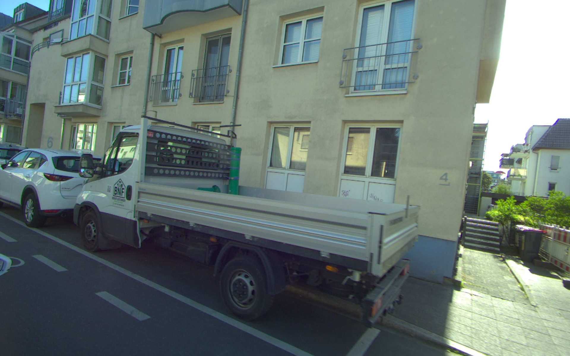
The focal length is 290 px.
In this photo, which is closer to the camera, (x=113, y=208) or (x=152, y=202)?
(x=152, y=202)

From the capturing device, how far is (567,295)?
537 centimetres

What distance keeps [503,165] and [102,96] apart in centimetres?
5221

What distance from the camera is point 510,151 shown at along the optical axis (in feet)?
121

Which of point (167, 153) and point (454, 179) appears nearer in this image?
point (167, 153)

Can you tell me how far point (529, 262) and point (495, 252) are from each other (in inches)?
53.9

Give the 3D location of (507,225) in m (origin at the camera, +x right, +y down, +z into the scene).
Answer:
(8.39, 1.46, 11.12)

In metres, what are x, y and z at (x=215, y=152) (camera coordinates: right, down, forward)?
(-1.36, -0.63, 5.63)

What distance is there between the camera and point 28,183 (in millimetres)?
6215

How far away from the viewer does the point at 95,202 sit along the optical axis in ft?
16.2

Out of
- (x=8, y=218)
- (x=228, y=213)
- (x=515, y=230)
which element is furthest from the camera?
(x=515, y=230)

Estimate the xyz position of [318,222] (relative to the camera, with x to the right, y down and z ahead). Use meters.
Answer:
(0.30, 0.33, 2.73)

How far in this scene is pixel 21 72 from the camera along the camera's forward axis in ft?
64.4

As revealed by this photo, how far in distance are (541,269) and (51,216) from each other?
11652 millimetres

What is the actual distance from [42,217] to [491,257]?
11.6 meters

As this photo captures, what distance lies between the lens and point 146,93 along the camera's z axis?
1059cm

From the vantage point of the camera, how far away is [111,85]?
12.1 meters

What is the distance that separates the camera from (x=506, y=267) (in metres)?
7.51

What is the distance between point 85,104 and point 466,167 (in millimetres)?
13602

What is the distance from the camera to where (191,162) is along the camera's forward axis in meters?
5.14

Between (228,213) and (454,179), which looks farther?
(454,179)

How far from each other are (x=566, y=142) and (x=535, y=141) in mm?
2782

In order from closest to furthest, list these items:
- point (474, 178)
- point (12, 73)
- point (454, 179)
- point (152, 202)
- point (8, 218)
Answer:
point (152, 202) < point (454, 179) < point (8, 218) < point (12, 73) < point (474, 178)
